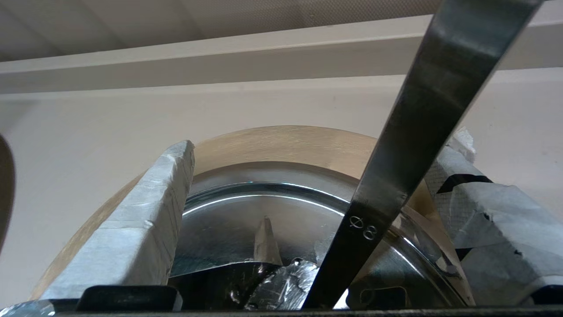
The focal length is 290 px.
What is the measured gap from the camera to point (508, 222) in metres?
0.075

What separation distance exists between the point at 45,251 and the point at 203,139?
5.38 inches

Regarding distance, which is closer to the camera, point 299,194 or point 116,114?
point 299,194

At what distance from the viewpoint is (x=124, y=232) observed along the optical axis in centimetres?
7.6

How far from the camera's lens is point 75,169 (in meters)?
0.221

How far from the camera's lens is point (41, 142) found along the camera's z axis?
246 mm

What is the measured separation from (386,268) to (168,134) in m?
0.167

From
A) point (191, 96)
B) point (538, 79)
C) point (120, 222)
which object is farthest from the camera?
point (191, 96)

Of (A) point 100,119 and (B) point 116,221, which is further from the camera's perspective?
(A) point 100,119

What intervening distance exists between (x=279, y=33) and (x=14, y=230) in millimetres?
242

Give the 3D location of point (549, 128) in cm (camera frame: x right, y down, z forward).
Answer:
(12.1, -1.4, 12.7)

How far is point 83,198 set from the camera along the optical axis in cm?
20.8

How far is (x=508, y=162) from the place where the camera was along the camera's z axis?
12.6 cm

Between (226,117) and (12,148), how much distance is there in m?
0.218

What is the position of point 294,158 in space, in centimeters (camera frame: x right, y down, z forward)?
(0.7, 0.0, 15.4)

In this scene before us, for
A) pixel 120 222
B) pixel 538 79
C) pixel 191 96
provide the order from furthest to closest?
pixel 191 96 → pixel 538 79 → pixel 120 222

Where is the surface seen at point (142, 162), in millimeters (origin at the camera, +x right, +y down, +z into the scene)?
(-100, 3, 204)

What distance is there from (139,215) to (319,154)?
94mm

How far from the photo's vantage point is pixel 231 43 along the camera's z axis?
181 millimetres

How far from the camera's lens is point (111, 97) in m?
0.243

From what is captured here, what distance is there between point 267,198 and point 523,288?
0.106 metres

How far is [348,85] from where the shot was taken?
0.170 m

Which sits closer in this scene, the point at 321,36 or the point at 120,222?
the point at 120,222
